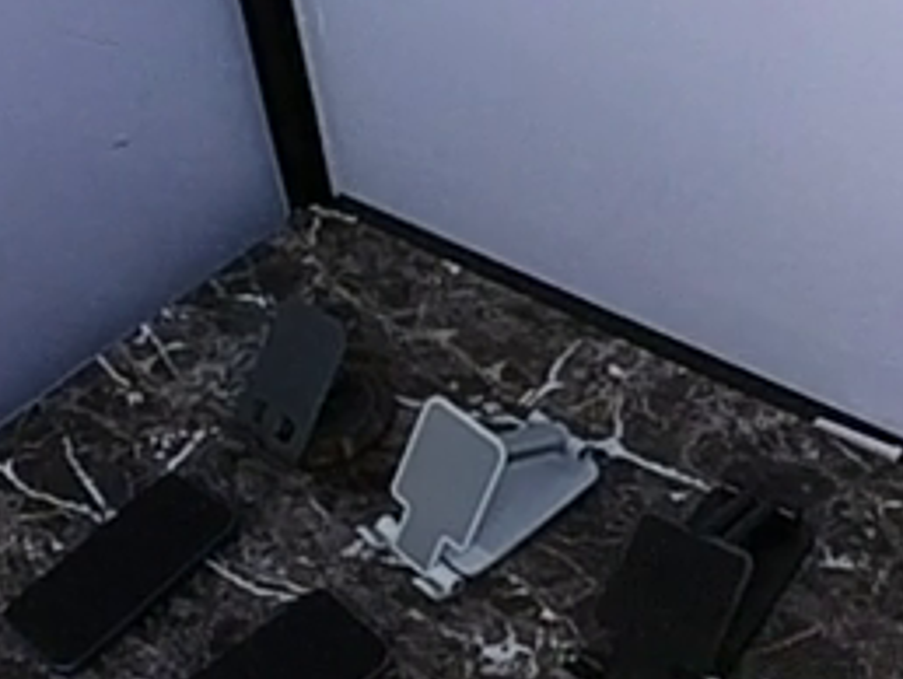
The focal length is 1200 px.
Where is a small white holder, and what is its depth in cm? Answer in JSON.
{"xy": [474, 488], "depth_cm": 63.9}
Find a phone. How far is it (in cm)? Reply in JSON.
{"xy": [295, 670], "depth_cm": 61.5}
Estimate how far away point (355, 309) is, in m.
0.869
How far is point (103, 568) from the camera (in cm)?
69.0
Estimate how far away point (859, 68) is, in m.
0.609
